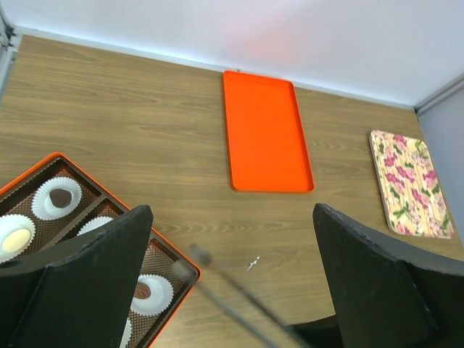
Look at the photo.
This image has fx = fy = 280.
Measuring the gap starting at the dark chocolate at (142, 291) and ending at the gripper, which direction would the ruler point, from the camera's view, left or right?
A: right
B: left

A: right

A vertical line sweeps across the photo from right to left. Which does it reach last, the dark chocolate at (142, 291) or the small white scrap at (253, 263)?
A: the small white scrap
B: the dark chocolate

B: the dark chocolate

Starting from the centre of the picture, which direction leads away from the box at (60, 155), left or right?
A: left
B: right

B: right

